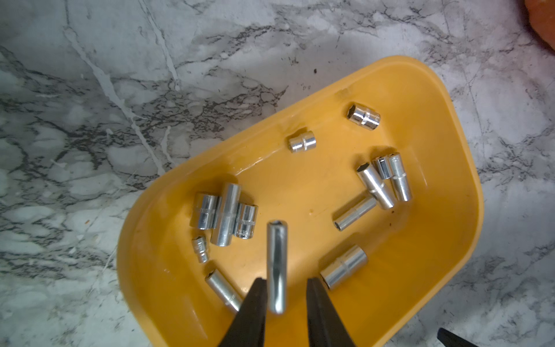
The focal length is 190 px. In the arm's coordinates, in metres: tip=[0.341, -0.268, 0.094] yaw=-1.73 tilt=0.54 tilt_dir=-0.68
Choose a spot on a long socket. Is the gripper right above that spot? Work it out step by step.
Long socket: pixel (276, 264)
Spot straight below the gripper: (276, 275)
Gap right in the image ≈ 0.000 m
Gap up in the image ≈ 0.005 m
Image right, in the arm's axes = (cos(yaw), sin(yaw)) = (cos(-1.73), sin(-1.73)) = (-0.159, -0.987)
Image up, in the arm's axes = (-sin(yaw), cos(yaw)) = (0.987, -0.159)
Move = gap right · image right + gap up · image up = 0.000 · (-0.159, -0.987) + 0.005 · (0.987, -0.159) = (0.005, -0.001) m
New position = tip + move = (0.341, -0.268) + (0.005, -0.001) = (0.346, -0.269) m
Distance to move = √(0.005² + (-0.001)²) = 0.005 m
Lined up (within 0.02 m)? 0.005 < 0.02, so yes
